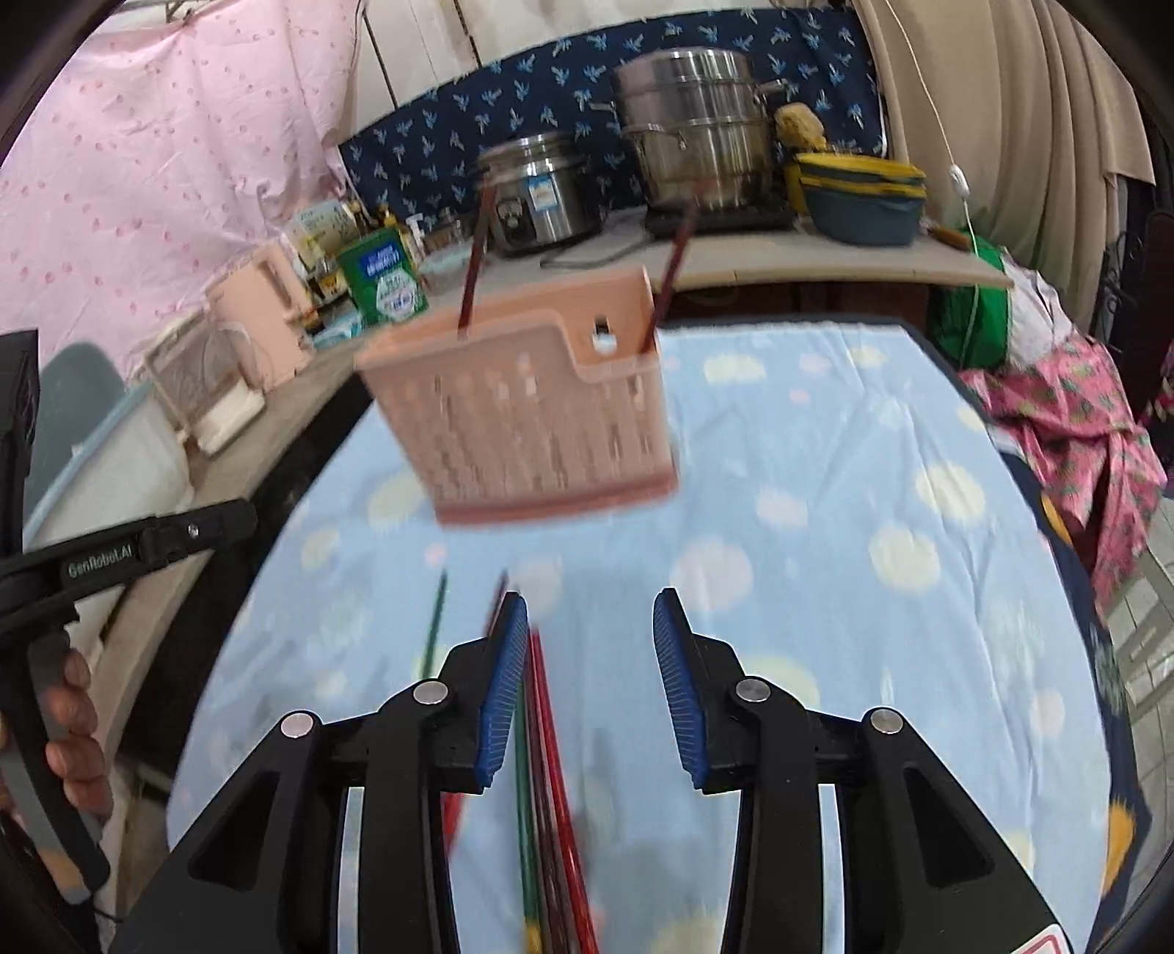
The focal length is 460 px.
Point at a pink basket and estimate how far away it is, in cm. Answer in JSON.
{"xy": [519, 419], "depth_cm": 27.0}
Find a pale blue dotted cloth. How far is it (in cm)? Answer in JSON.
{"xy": [850, 531], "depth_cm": 24.9}
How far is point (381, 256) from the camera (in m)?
0.657
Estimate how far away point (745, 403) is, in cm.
36.7
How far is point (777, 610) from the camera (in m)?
0.229
